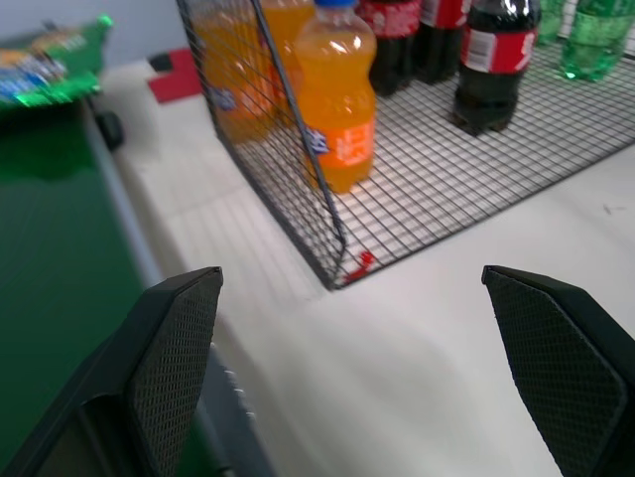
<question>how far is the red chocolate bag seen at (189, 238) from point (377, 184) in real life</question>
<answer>red chocolate bag not found</answer>
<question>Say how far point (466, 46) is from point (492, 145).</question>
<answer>9.2 cm</answer>
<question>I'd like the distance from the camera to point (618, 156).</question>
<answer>34.1 cm</answer>
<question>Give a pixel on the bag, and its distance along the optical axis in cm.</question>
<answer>(50, 69), 34.1 cm</answer>
